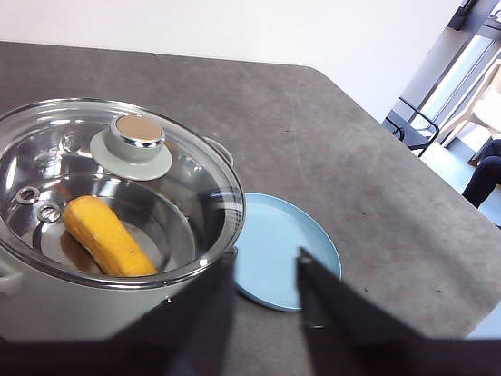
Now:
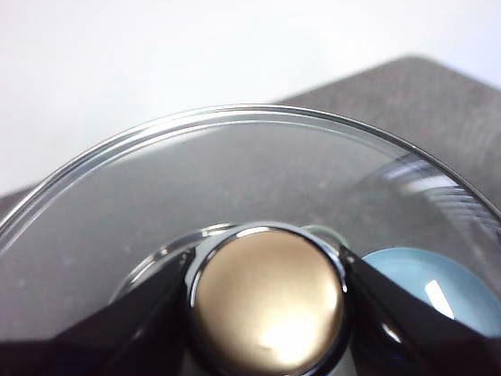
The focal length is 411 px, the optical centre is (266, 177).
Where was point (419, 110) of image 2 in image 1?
[308, 108]
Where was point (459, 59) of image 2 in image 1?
[346, 89]
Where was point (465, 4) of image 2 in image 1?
[363, 43]
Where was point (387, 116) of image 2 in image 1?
[281, 103]
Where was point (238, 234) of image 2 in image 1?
moved
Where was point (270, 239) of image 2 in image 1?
moved
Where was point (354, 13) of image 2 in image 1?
[279, 6]
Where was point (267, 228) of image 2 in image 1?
moved
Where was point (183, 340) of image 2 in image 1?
on the gripper
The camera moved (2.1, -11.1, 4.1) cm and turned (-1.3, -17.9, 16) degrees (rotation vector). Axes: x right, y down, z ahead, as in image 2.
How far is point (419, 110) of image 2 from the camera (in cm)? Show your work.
In image 1: (308, 108)
Lens distortion: small
Corrected for the turn = (308, 108) rotated by (1.3, 17.9, -16) degrees = (421, 64)
Shift in y = 64 - 110 = -46 px
Pixels from centre = 64 - 177 = -113 px
Depth = (focal length * move down - pixels from centre * move ahead) / shift = (411 * (-11.1) - (-113) * 4.1) / (-46) = (-4562.1 - (-463.3)) / (-46) = -4098.8 / (-46) = 89.1 cm
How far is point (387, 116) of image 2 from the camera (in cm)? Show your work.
In image 1: (281, 103)
Lens distortion: small
Corrected for the turn = (281, 103) rotated by (1.3, 17.9, -16) degrees = (390, 69)
Shift in y = 69 - 116 = -47 px
Pixels from centre = 69 - 177 = -108 px
Depth = (focal length * move down - pixels from centre * move ahead) / shift = (411 * (-11.1) - (-108) * 4.1) / (-47) = (-4562.1 - (-442.8)) / (-47) = -4119.3 / (-47) = 87.6 cm
